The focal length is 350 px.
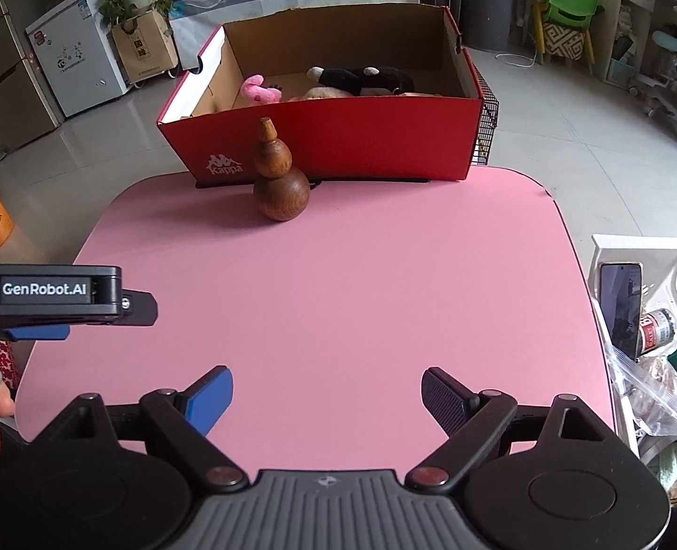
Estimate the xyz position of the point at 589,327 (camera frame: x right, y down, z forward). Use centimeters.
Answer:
(21.9, 4.3, 24.5)

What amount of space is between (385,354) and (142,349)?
0.694 ft

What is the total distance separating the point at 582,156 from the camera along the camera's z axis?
2.671ft

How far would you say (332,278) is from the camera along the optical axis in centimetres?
30.0

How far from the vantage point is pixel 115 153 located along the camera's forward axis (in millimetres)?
1049

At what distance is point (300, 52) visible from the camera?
1.466ft

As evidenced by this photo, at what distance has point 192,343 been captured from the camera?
27.4 cm

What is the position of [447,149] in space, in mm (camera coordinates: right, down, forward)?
(108, -125, 320)

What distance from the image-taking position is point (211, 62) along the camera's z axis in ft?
1.256

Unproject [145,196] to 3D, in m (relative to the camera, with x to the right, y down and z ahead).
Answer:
(-0.258, -0.109, 0.414)

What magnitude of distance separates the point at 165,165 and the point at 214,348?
868 mm

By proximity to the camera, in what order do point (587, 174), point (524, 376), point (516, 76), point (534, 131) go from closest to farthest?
point (524, 376) → point (587, 174) → point (534, 131) → point (516, 76)

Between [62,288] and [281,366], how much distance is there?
0.182m

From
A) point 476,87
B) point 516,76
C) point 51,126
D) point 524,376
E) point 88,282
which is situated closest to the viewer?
point 88,282

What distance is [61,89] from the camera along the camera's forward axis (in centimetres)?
132.0

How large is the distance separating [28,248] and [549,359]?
131.3 centimetres

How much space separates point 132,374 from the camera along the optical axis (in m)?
0.259

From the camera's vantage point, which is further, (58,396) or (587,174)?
(587,174)

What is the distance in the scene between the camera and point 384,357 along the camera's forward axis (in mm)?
253

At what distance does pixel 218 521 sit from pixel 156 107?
1.620 m

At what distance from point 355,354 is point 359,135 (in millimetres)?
202

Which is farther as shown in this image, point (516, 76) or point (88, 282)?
point (516, 76)

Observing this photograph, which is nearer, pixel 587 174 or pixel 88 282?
pixel 88 282
